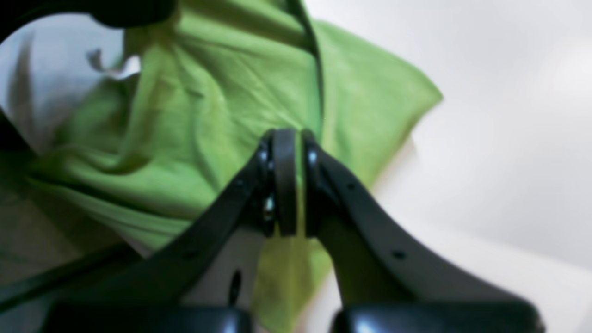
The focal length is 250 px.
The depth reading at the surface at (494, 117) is 8.4 inches.
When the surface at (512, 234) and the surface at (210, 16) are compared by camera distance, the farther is the surface at (512, 234).
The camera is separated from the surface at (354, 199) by 3.0 inches.
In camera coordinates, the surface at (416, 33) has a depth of 8.2 inches.
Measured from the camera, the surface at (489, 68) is 8.5 inches away.
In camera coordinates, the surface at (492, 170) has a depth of 8.3 inches.
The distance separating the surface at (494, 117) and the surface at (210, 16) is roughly 9.4 inches.
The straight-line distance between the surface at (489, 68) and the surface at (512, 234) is 5.6 inches.
